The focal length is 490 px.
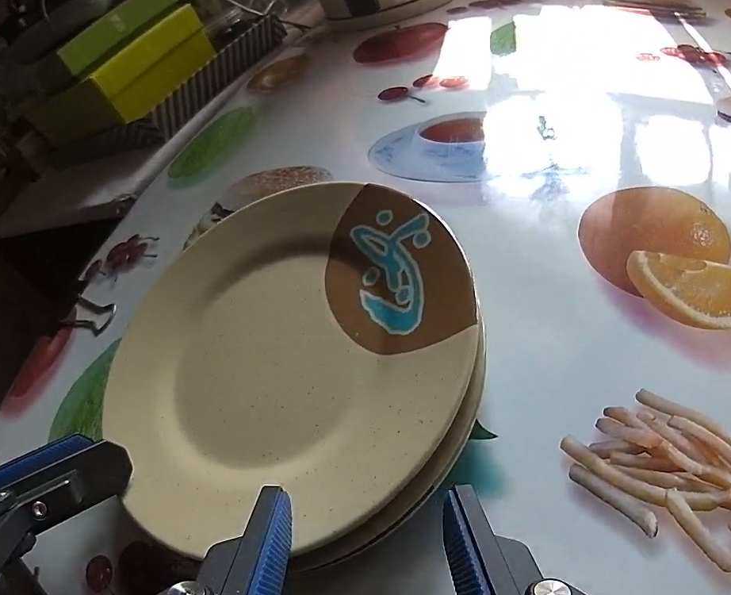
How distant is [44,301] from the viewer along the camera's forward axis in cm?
92.4

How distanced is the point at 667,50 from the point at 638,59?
0.099ft

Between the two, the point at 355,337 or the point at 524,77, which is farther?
the point at 524,77

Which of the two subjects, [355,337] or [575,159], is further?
[575,159]

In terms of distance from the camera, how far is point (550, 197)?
0.202 metres

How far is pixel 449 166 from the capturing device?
24.0 centimetres

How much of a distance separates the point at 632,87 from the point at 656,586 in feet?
0.846

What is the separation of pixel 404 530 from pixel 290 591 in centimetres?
4.3

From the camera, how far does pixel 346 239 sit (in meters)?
0.183

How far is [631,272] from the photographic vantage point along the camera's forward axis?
16.4 cm

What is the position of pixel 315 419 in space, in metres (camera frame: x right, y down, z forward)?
(-0.016, 0.037, 0.146)

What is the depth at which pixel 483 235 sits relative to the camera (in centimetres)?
20.1

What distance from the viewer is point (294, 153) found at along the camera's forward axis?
0.308 m

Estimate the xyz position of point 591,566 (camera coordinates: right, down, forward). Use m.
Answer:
(0.063, 0.071, 0.109)

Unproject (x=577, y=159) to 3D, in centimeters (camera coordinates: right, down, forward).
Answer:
(10.0, -6.9, 21.2)

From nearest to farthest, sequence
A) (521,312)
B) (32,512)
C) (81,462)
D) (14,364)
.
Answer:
(32,512), (81,462), (521,312), (14,364)

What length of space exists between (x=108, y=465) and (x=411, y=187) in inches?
7.20

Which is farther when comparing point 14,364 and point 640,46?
point 14,364

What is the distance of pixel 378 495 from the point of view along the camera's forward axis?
0.374ft

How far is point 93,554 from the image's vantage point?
0.170m

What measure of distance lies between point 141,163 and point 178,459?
1.214 feet

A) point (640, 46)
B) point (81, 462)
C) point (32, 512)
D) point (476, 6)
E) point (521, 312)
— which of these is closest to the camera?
point (32, 512)

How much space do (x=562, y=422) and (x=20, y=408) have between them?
0.322 m
